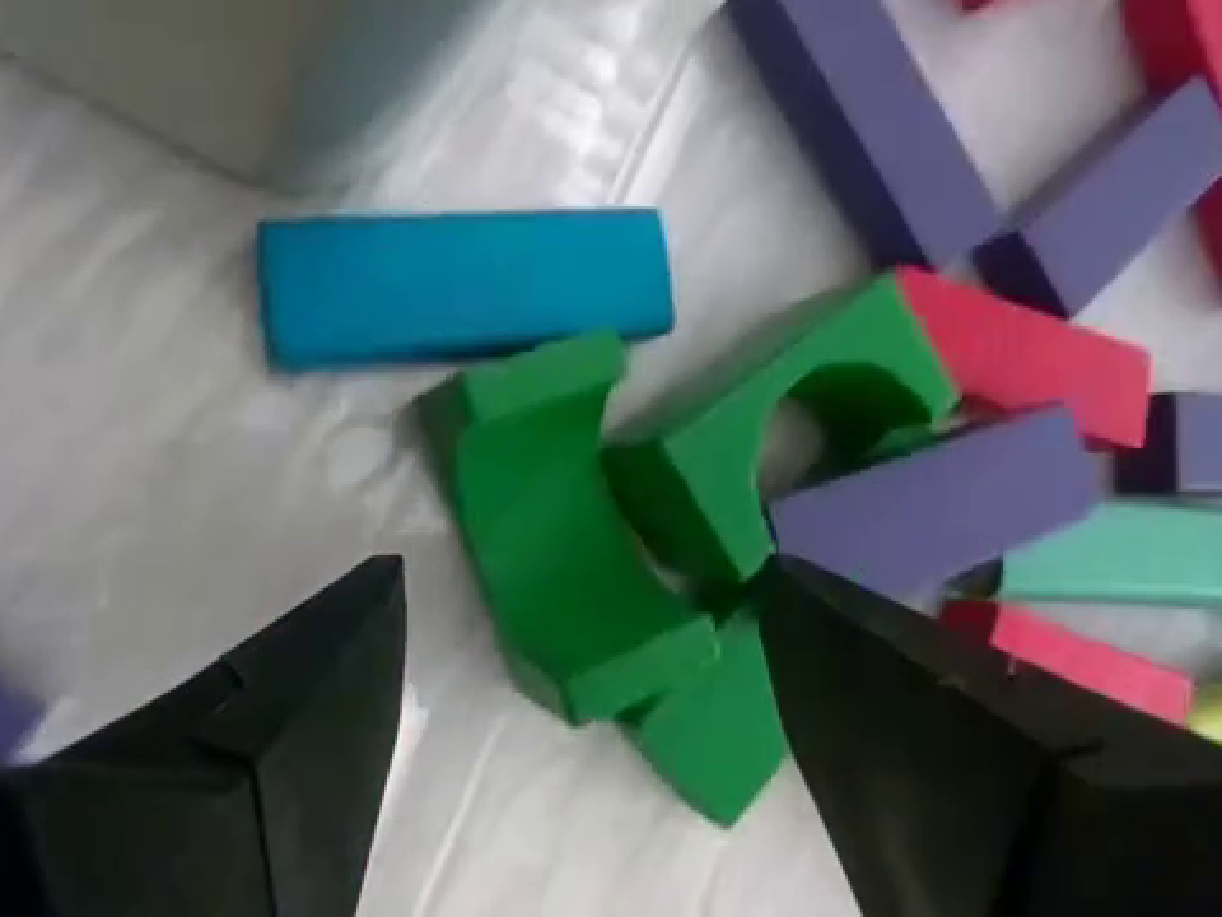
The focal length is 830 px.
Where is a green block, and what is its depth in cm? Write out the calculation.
Location: (604, 638)
Edges: (514, 361), (628, 710)
Apparent span = √((628 - 514)² + (710 - 361)²) = 367 px
Actual span ≈ 6.1 cm
Distance = focal length × actual span / apparent span = 830 × 6.1 / 367 = 13.8 cm
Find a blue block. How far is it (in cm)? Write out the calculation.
Location: (462, 284)
Edges: (264, 297), (668, 268)
Apparent span = √((668 - 264)² + (297 - 268)²) = 405 px
Actual span ≈ 7.5 cm
Distance = focal length × actual span / apparent span = 830 × 7.5 / 405 = 15.4 cm
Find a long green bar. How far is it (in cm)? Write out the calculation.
Location: (1151, 551)
Edges: (1122, 603), (1125, 504)
Apparent span = √((1125 - 1122)² + (603 - 504)²) = 99 px
Actual span ≈ 2.3 cm
Distance = focal length × actual span / apparent span = 830 × 2.3 / 99 = 19.3 cm
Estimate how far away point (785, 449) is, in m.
0.179
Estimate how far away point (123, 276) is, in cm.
14.6
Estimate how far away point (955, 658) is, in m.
0.075
